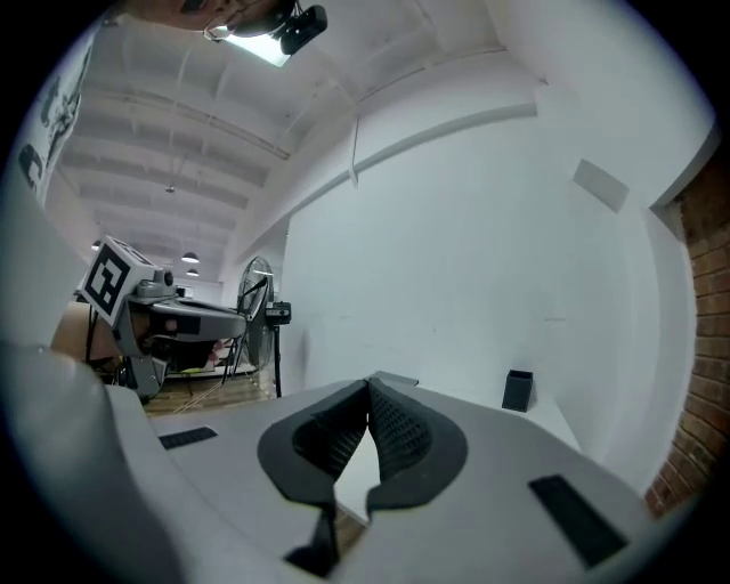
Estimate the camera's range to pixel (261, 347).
43.4 inches.
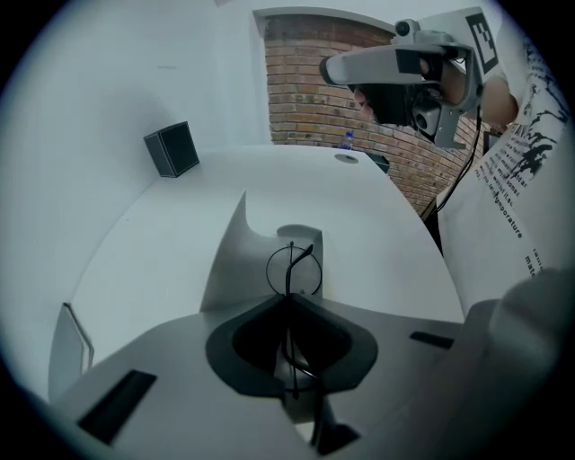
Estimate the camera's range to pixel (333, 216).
7.5 inches.
